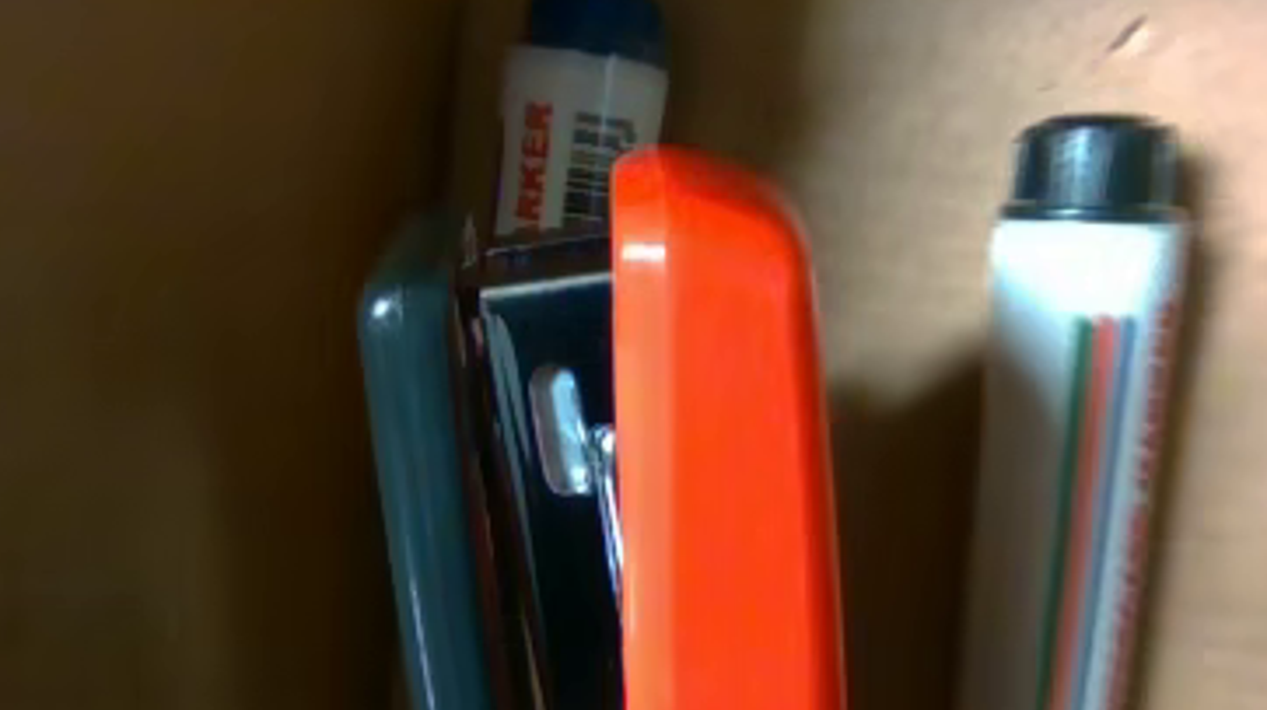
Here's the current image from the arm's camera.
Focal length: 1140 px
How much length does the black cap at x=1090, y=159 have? 1.3 cm
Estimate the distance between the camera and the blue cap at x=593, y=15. 10.7 cm
